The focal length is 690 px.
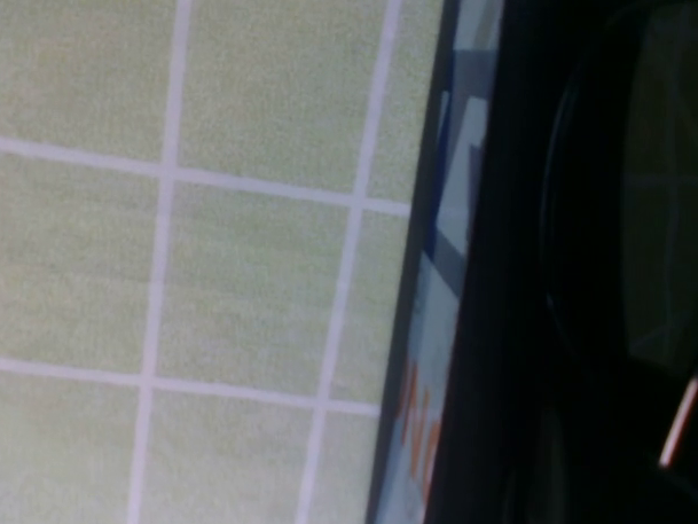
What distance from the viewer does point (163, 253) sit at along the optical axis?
0.498 ft

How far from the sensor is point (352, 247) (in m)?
0.157

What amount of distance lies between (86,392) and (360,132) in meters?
0.085

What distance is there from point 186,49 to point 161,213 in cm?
3.4

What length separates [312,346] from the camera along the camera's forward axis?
16.3 cm

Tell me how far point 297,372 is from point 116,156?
6.3 centimetres

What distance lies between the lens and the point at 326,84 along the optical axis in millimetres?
150

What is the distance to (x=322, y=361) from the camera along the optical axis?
0.164m

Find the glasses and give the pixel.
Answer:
(618,218)

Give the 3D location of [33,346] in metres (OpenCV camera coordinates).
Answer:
(-0.070, 0.019, 0.154)

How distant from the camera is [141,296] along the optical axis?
0.505 feet

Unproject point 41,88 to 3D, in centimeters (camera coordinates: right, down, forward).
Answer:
(-6.2, -3.5, 14.2)

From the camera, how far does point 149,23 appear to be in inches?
5.53

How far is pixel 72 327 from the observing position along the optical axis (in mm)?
154

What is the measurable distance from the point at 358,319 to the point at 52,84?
82mm
